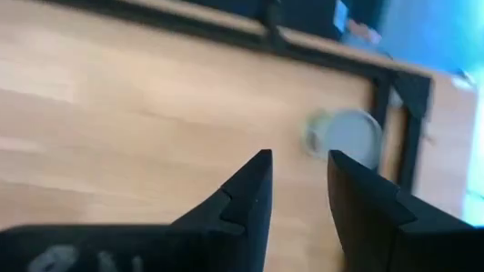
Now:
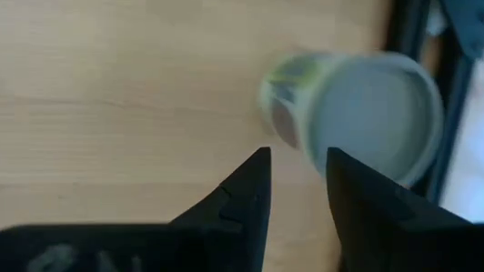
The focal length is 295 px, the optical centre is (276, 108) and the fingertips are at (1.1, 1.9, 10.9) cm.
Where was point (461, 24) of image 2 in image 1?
[410, 102]
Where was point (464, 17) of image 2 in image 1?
[412, 98]
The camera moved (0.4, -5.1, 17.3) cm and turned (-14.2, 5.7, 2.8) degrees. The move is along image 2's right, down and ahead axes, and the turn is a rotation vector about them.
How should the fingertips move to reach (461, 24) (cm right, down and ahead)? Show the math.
In image 1: (410, 102)
Lens distortion: small
Corrected for the turn = (410, 102) rotated by (14.2, -5.7, -2.8) degrees = (378, 23)
Parallax in x = 378 - 461 = -83 px
Pixels from centre = 378 - 276 = 102 px
Depth = (focal length * move right - pixels from centre * move ahead) / parallax = (295 * 0.4 - 102 * 17.3) / (-83) = (118 - 1764.6) / (-83) = -1646.6 / (-83) = 19.8 cm
Right of the camera: about 12.6 cm
Down from the camera: about -5.7 cm
From the fingertips = (right, down, depth) - fingertips = (12.6, -5.7, 19.8) - (1.1, 1.9, 10.9) = (11.5, -7.6, 8.9) cm
Would the fingertips close on that exact spot? no
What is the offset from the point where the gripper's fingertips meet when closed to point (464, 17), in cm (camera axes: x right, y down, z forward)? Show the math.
In image 1: (412, 98)
Lens distortion: small
Corrected for the turn = (412, 98) rotated by (14.2, -5.7, -2.8) degrees = (380, 18)
Parallax in x = 380 - 464 = -84 px
Pixels from centre = 380 - 276 = 104 px
Depth = (focal length * move right - pixels from centre * move ahead) / parallax = (295 * 0.4 - 104 * 17.3) / (-84) = (118 - 1799.2) / (-84) = -1681.2 / (-84) = 20.0 cm
Right of the camera: about 12.9 cm
Down from the camera: about -6.2 cm
From the fingertips = (right, down, depth) - fingertips = (12.9, -6.2, 20.0) - (1.1, 1.9, 10.9) = (11.8, -8.1, 9.1) cm
Would the fingertips close on that exact spot? no
